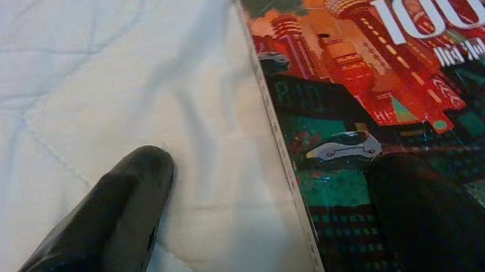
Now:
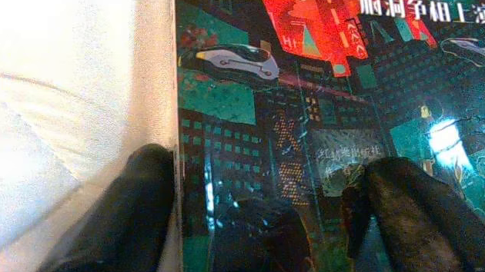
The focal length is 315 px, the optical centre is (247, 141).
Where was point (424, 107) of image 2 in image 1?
out of view
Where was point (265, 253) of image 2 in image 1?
out of view
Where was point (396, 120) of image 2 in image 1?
out of view
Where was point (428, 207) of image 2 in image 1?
on the gripper
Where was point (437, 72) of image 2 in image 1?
out of view
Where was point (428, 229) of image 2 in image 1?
on the gripper
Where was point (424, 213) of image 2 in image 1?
on the gripper
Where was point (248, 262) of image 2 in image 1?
out of view
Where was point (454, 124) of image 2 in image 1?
out of view
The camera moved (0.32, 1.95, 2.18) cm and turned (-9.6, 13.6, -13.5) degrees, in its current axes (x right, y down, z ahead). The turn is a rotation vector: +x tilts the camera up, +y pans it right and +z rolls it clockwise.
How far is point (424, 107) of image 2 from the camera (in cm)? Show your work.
Match in image 1: out of view, so can't triangulate
Estimated depth ≈ 11.1 cm
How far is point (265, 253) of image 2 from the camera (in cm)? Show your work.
Match in image 1: out of view, so can't triangulate
Estimated depth ≈ 8.1 cm
